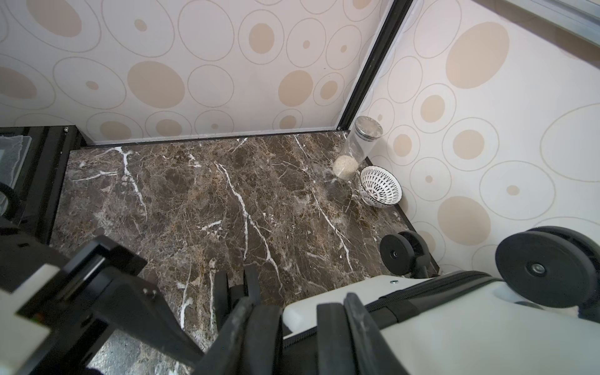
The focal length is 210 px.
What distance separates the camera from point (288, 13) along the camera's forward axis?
45.1 centimetres

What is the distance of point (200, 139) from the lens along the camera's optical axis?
0.534 meters

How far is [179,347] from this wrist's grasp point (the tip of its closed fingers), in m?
0.095

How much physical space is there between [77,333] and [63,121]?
541 millimetres

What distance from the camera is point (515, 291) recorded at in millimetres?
182

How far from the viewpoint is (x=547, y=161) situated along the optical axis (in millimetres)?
345

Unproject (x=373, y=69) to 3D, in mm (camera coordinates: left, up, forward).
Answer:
(-217, 317, 610)

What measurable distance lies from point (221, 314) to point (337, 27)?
591 millimetres

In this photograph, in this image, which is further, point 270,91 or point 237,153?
point 270,91

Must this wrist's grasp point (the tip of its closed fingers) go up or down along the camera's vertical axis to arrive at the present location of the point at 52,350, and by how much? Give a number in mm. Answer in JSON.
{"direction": "down", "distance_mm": 29}

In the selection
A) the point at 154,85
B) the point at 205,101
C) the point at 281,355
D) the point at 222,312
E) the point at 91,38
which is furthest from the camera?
the point at 205,101

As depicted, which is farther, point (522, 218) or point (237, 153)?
point (237, 153)

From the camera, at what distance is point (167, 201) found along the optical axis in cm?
42.2

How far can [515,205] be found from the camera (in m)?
0.390

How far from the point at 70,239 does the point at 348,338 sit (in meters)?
0.484

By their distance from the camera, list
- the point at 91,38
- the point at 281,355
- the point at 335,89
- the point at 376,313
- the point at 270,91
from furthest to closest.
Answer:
1. the point at 335,89
2. the point at 270,91
3. the point at 91,38
4. the point at 376,313
5. the point at 281,355

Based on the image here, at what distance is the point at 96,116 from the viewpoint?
0.462 meters

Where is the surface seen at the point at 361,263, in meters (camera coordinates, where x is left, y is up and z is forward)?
(-0.136, -0.156, 0.456)

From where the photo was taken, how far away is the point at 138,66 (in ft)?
1.386

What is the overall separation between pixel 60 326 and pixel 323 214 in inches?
17.02

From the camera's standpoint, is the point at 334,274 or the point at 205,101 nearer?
the point at 334,274

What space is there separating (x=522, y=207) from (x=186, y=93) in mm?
725

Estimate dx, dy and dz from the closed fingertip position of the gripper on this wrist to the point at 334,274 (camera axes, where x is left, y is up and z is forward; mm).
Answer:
(-73, -117, 333)

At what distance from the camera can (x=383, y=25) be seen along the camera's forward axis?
542 millimetres

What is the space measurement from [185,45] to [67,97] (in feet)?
0.830

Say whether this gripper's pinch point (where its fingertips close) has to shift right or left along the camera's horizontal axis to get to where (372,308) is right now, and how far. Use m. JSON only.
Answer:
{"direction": "right", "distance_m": 0.053}

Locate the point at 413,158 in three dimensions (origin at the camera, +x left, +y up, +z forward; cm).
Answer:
(-30.6, 6.8, 55.8)
